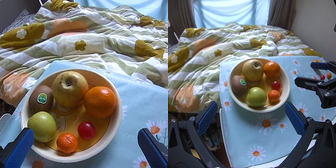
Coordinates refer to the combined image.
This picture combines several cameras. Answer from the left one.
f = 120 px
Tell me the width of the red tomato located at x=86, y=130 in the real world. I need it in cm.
3.0 centimetres.

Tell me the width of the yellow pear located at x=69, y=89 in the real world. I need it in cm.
6.4 centimetres.

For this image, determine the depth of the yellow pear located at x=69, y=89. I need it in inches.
8.5 inches.

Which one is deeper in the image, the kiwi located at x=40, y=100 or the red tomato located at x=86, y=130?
The kiwi.

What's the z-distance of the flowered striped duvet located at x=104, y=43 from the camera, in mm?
620 millimetres.

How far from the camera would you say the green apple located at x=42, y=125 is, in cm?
19.0 centimetres.

